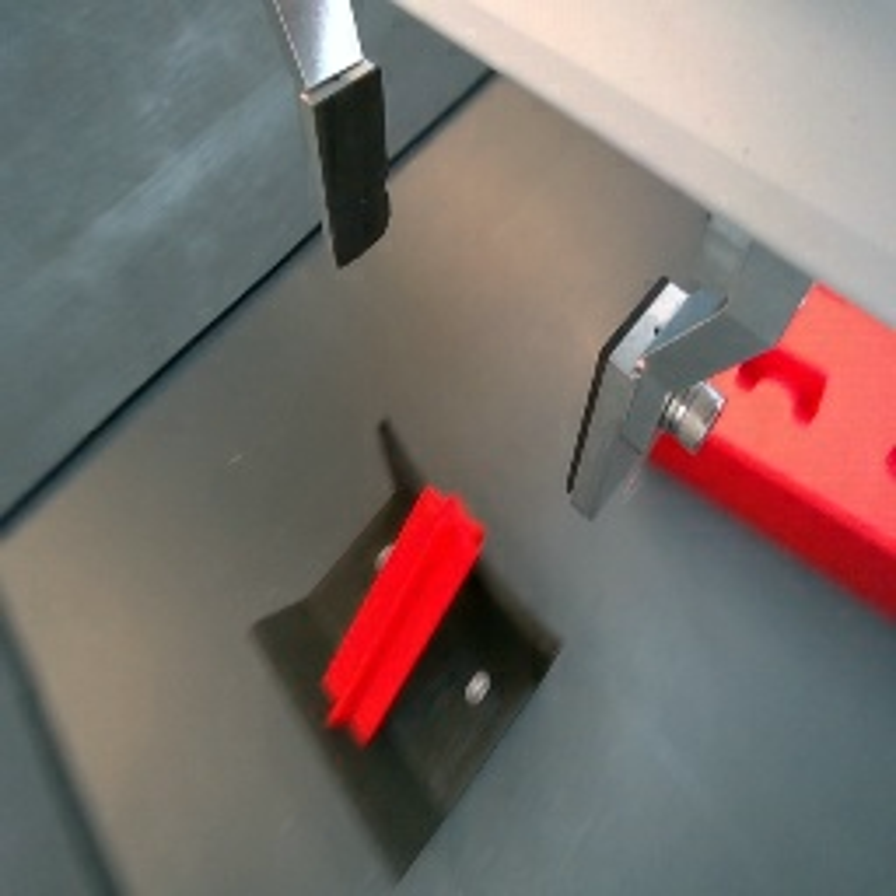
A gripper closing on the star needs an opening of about 38 millimetres.
